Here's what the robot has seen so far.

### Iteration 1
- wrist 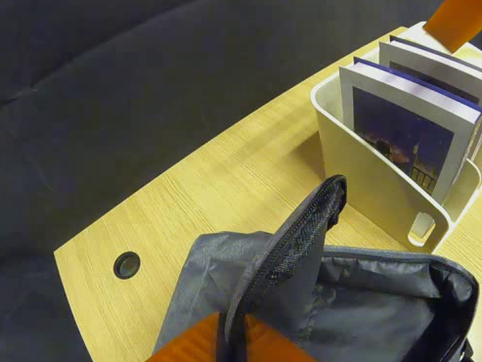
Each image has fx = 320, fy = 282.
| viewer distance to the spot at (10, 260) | 0.488 metres. |
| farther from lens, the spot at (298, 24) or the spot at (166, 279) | The spot at (298, 24). |

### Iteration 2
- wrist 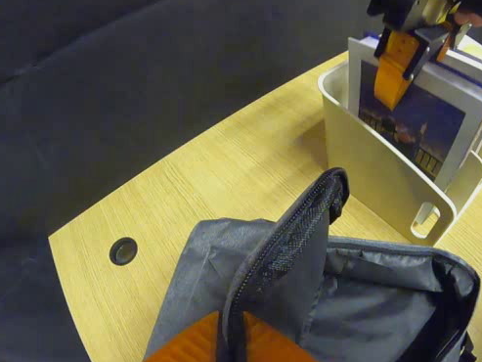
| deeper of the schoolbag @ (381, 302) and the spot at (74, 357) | The spot at (74, 357). |
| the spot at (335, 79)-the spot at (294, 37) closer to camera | The spot at (335, 79). |
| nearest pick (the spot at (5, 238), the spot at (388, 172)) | The spot at (388, 172). |

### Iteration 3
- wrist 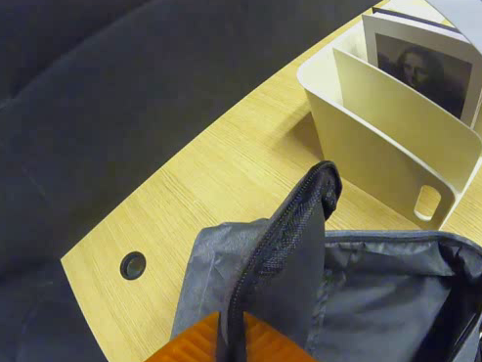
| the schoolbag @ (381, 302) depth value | 0.334 metres. |
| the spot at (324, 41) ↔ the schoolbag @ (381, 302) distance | 0.684 metres. |
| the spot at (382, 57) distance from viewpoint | 0.364 metres. |
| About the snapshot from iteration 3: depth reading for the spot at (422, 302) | 0.316 metres. |
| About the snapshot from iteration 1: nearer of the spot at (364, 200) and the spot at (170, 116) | The spot at (364, 200). |
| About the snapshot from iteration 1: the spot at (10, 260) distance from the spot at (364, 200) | 0.670 metres. |
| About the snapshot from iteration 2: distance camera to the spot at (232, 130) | 0.637 metres. |
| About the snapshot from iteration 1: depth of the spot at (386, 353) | 0.307 metres. |
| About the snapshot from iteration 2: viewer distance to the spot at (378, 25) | 0.733 metres. |
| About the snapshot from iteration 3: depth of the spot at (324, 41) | 0.706 metres. |
